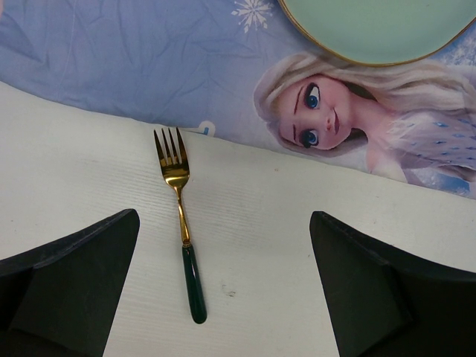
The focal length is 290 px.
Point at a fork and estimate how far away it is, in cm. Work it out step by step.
Position in the image: (181, 216)
Endpoints: (170, 145), (206, 318)
Apparent size = √((206 − 170)² + (318 − 145)²) = 177 px
Physical size ≈ 17.1 cm
Depth = focal length × physical size ÷ apparent size = 290 × 17.1 ÷ 177 = 28.0 cm
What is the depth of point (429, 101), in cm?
25.5
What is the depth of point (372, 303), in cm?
8.3
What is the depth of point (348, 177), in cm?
26.9
